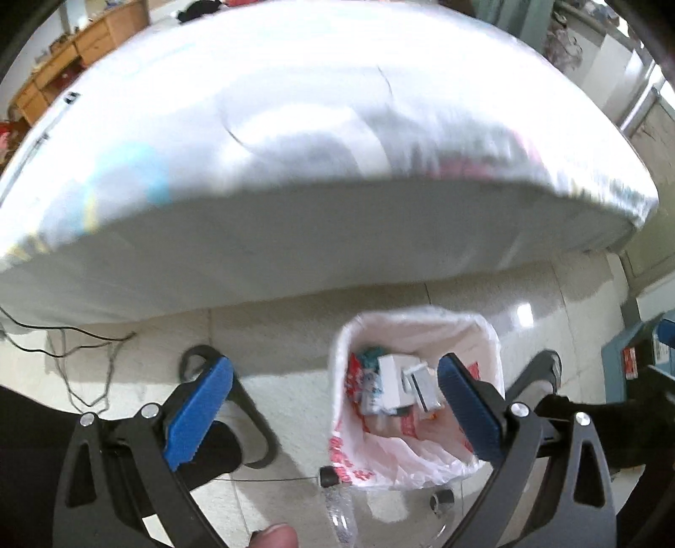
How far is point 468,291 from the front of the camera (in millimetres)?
567

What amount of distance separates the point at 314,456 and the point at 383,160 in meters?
0.521

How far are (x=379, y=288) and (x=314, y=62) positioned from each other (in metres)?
0.472

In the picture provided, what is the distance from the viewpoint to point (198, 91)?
12.4cm

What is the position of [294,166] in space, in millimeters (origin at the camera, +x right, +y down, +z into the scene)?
(-20, -59, 121)

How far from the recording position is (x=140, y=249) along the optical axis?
0.147 meters

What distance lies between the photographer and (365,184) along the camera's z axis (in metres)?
0.138

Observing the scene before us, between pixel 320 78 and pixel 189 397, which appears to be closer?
pixel 189 397

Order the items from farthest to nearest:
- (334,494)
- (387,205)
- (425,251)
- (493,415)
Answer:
(334,494) → (425,251) → (387,205) → (493,415)

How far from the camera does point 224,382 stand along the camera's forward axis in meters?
0.101

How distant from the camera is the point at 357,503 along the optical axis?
0.393 m

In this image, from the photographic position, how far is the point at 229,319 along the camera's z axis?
523mm

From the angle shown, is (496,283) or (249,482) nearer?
(249,482)

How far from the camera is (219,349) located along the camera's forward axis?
0.501 meters

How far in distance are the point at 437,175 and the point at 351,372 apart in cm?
34.1

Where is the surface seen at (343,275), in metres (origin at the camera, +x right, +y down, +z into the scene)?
(0.010, -0.010, 0.290)

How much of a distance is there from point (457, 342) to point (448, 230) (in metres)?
0.230
